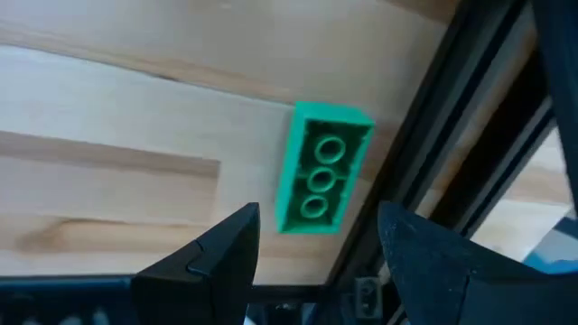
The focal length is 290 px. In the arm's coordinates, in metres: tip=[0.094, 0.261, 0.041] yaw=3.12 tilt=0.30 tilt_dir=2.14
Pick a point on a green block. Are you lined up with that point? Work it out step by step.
Green block: at (321, 169)
Going straight down, the gripper lands at: (307, 169)
Offset right in the image: about 0.006 m
Offset up in the image: about 0.000 m
Image right, in the arm's axes = (cos(yaw), sin(yaw)) = (cos(3.12), sin(3.12)) = (-1.000, 0.022)
Image up, in the arm's axes = (-sin(yaw), cos(yaw)) = (-0.022, -1.000)
Move = offset right * image right + offset up * image up = 0.006 * (-1.000, 0.022) + 0.000 * (-0.022, -1.000) = (-0.006, 0.000) m
Target = tip + move = (0.094, 0.261) + (-0.006, 0.000) = (0.088, 0.261) m
Distance to move = sqrt((-0.006)^2 + 0.000^2) = 0.006 m
Lined up (within 0.02 m)? 0.006 < 0.02, so yes
